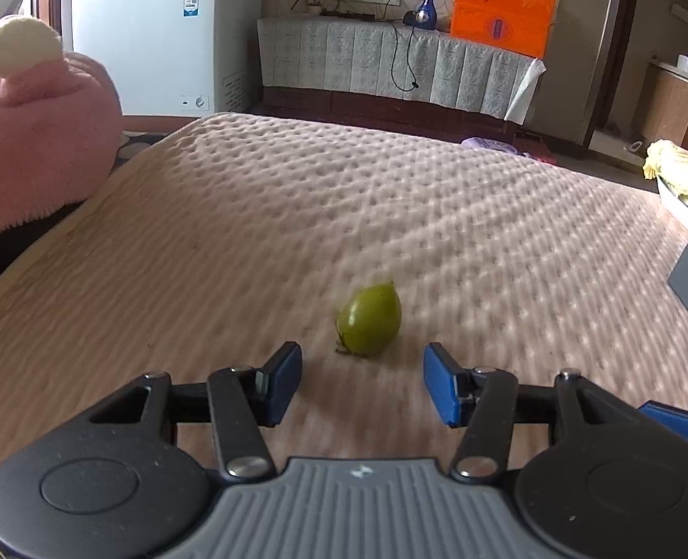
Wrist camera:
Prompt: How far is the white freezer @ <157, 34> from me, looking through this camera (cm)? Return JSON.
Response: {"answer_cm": 124.6}

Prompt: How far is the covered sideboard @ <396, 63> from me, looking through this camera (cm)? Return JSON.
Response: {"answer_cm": 141.5}

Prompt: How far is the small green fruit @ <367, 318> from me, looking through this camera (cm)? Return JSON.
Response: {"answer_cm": 17.0}

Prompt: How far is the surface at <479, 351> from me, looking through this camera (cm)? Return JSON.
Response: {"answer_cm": 18.6}

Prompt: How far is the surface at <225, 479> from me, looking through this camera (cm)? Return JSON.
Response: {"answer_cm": 5.8}

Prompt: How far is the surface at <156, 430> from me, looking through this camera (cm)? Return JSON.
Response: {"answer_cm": 7.0}

